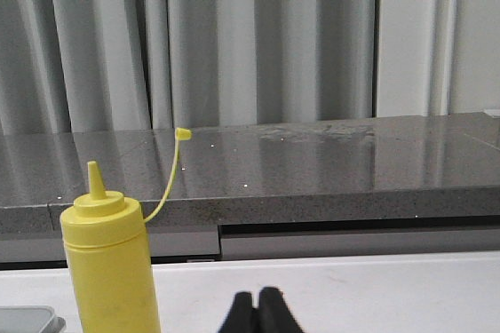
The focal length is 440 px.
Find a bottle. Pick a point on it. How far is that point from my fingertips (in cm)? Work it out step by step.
Where the fingertips would meet: at (267, 322), depth ≈ 11.7 cm
Bottle: at (104, 231), depth ≈ 32.9 cm
Ahead = object depth − fingertip depth = 32.9 − 11.7 = 21.2 cm
Right of the fingertips ≈ -11.7 cm
Down from the fingertips ≈ -1.1 cm
Distance = √(ahead² + right² + down²) = √(21.2² + (-11.7)² + (-1.1)²) = 24.2 cm
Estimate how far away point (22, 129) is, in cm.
120.5
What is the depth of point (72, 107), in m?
1.159
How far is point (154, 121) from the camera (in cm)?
117.1
